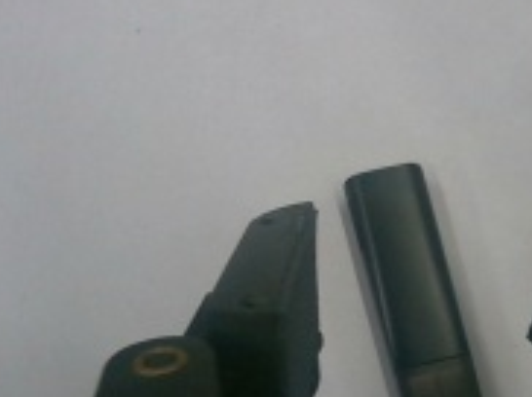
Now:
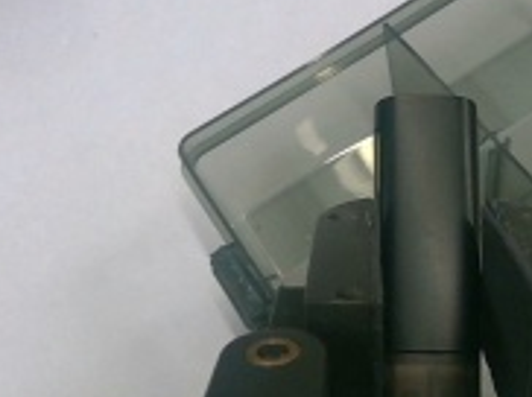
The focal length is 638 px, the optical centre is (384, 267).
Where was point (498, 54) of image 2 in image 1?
out of view
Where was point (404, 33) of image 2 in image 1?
out of view
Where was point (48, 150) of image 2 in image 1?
out of view
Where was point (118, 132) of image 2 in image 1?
out of view
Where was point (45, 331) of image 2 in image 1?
out of view
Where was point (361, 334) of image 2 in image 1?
on the gripper
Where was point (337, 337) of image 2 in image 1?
on the gripper
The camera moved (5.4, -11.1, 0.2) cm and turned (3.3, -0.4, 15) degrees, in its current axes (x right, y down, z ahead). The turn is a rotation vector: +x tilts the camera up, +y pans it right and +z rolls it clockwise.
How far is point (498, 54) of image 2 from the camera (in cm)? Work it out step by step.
In image 1: out of view, so can't triangulate
Depth ~ 21.0 cm
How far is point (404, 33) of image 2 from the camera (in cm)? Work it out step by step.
In image 1: out of view, so can't triangulate
Depth ~ 17.6 cm
